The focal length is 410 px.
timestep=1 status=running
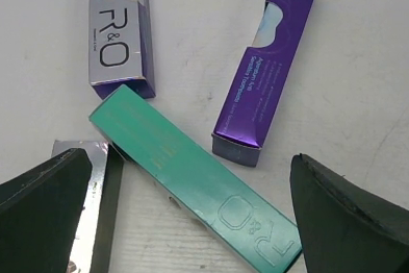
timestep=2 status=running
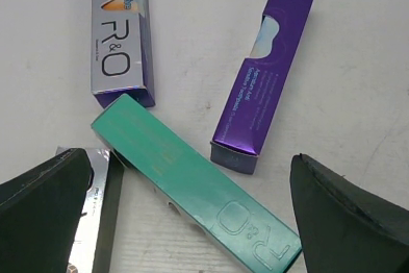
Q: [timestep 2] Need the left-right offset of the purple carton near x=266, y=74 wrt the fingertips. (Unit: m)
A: Should be 0.057m right.
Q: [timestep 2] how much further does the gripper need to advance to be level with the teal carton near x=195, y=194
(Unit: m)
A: It's 0.064m.
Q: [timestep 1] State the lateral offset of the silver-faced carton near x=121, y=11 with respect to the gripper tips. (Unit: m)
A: Roughly 0.072m left.
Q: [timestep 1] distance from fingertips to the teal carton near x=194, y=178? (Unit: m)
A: Estimated at 0.150m.
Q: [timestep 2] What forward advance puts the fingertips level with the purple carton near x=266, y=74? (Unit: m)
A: Approx. 0.162m.
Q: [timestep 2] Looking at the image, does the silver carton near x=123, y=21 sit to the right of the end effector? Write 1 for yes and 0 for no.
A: 0
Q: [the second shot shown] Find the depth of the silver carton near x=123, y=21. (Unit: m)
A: The depth is 0.385m.
